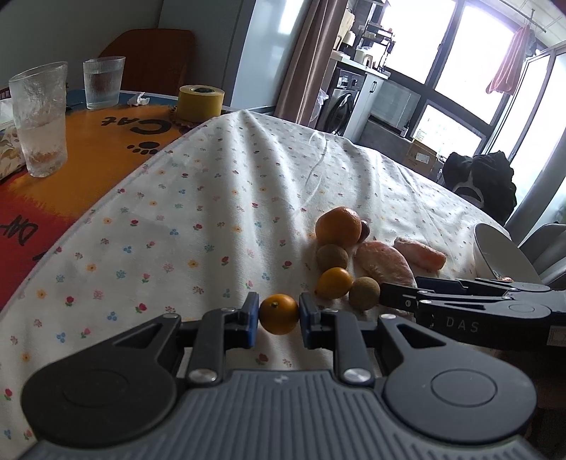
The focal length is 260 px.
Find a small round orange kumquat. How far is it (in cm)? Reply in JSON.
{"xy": [279, 313], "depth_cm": 13.5}
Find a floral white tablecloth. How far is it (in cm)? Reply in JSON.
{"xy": [212, 197], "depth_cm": 24.6}
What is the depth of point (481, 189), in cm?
98.4
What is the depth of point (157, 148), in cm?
30.9
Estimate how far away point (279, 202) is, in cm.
27.3
